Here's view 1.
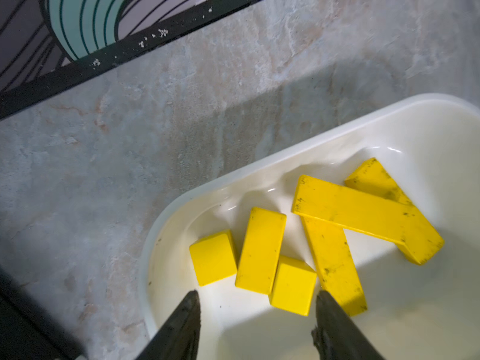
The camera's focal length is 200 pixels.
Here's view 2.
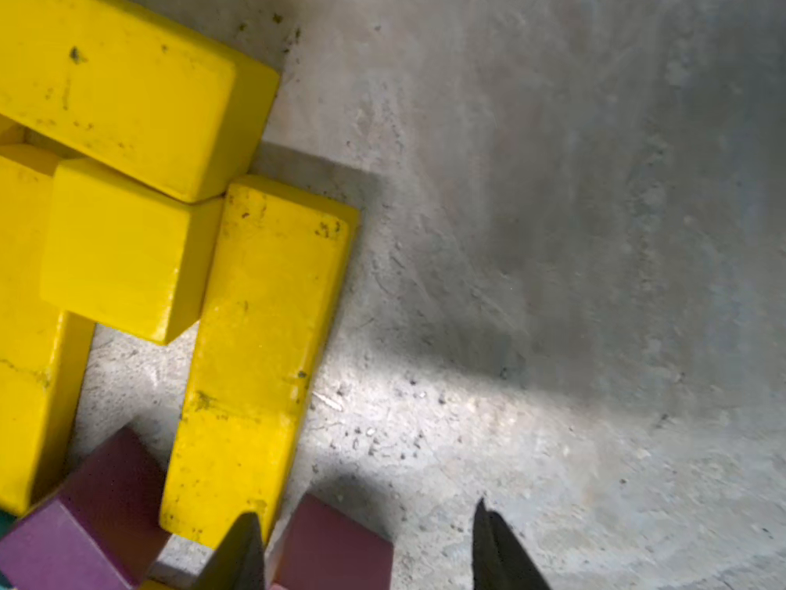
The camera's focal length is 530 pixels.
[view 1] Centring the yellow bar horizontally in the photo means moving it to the left.
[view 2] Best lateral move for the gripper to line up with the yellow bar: left.
